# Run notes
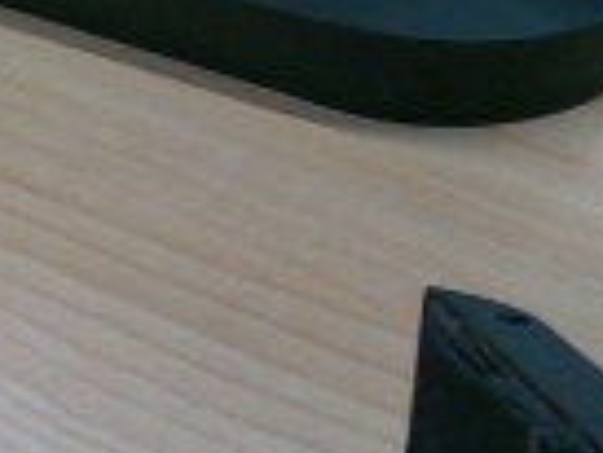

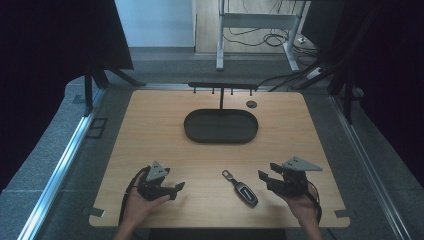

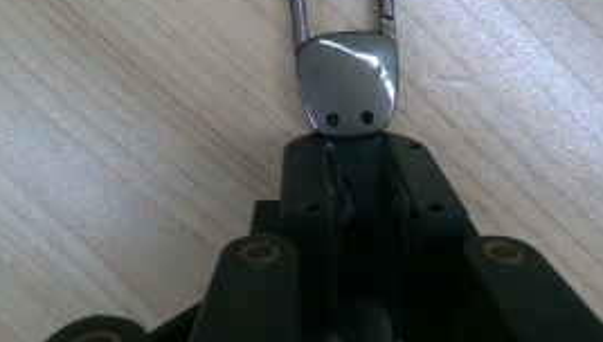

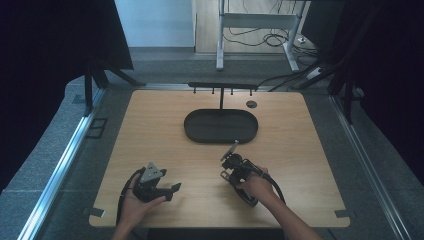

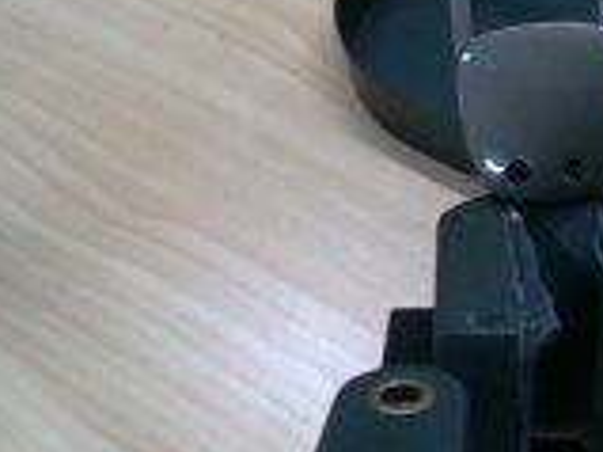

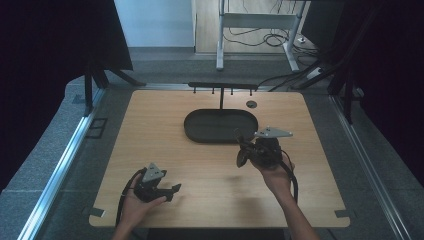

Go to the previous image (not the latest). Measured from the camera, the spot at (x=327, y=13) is 0.390 metres away.
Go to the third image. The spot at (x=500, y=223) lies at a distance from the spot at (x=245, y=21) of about 0.073 metres.
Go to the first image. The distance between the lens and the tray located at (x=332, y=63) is 0.285 metres.
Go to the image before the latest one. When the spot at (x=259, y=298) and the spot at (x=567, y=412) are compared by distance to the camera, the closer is the spot at (x=567, y=412).
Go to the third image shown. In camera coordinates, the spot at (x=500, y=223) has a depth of 0.112 metres.
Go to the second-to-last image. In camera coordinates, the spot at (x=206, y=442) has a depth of 0.274 metres.
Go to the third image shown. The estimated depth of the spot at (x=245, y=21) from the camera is 0.106 metres.
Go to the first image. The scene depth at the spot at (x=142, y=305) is 0.242 metres.
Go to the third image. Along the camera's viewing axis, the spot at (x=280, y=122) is 0.109 metres out.
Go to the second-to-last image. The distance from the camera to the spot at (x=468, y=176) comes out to 0.310 metres.
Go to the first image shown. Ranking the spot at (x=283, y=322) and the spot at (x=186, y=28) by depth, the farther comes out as the spot at (x=186, y=28).
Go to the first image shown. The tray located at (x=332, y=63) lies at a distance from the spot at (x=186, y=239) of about 0.069 metres.
